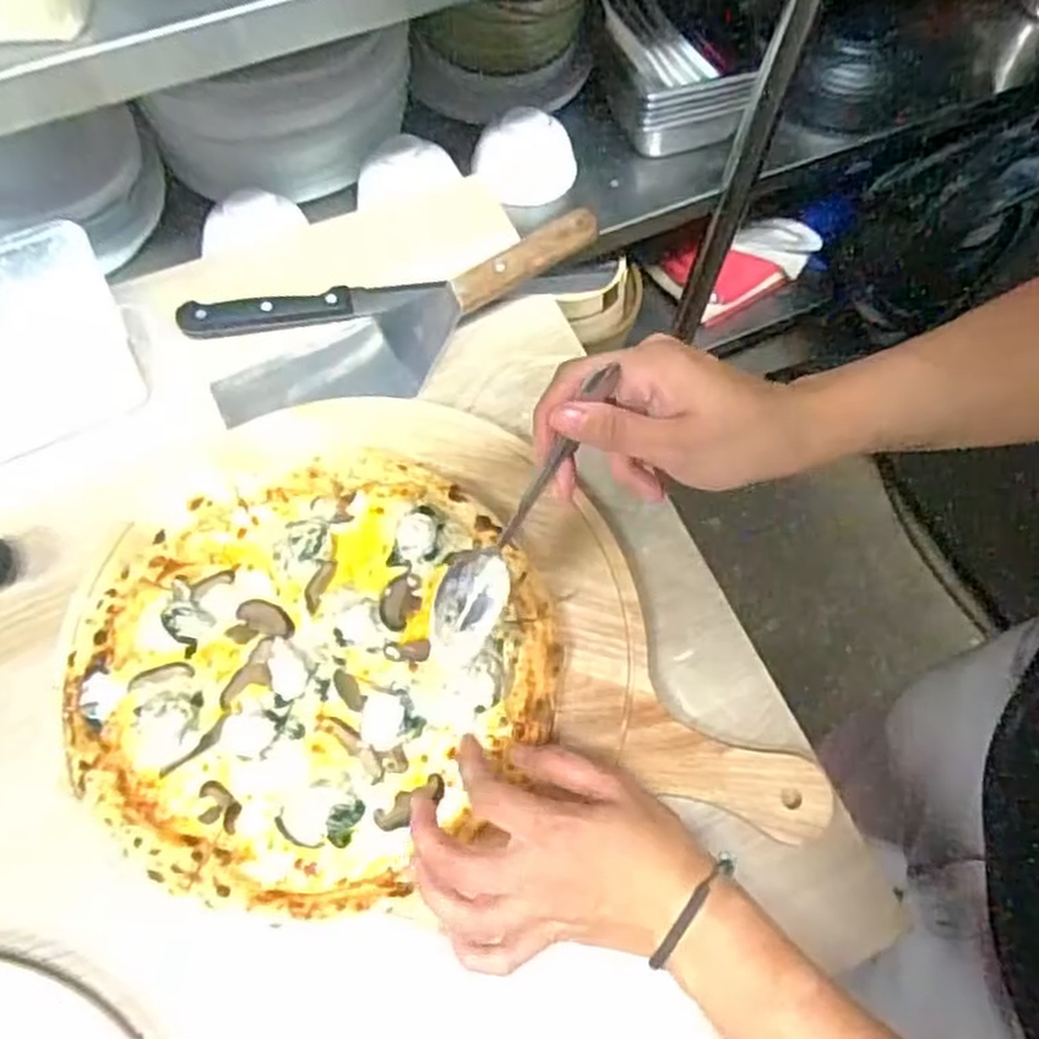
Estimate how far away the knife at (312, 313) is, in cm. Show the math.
Opposite edges: (174, 317), (452, 290)
Real size across the line of sight ≈ 19.9 cm
Apparent size = √((452 − 174)² + (317 − 290)²) = 279 px
Focal length ≈ 800 px
Distance from the camera = focal length × real size / apparent size = 800 × 19.9 / 279 = 57.1 cm
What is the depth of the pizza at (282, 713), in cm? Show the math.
Opposite edges: (62, 686), (558, 686)
Real size across the line of sight ≈ 28.6 cm
Apparent size = 558 − 62 = 496 px
Distance from the camera = focal length × real size / apparent size = 800 × 28.6 / 496 = 46.1 cm
